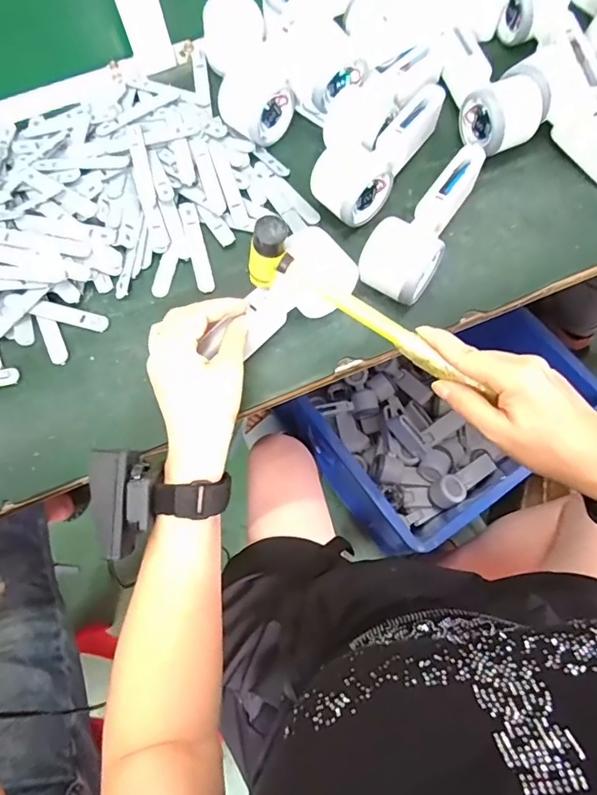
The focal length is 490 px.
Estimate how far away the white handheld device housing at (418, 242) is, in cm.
43.3
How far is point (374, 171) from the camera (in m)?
0.435
